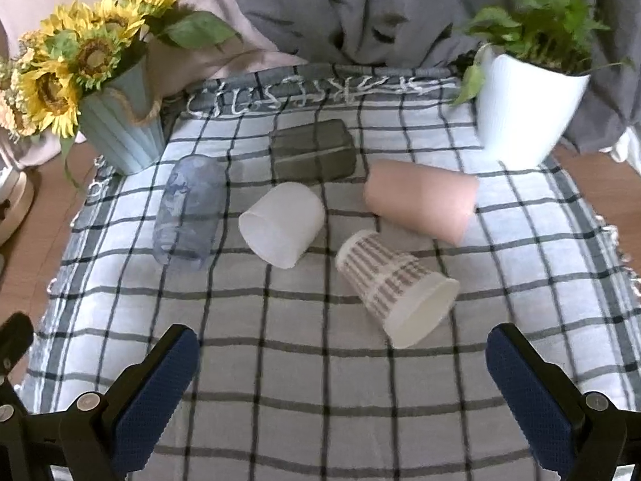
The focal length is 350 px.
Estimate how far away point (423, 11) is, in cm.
39.3
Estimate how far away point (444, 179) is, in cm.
31.8
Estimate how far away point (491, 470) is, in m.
0.213
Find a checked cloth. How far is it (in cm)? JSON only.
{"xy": [326, 404], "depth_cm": 26.2}
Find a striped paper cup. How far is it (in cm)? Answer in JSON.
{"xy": [394, 285], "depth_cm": 26.0}
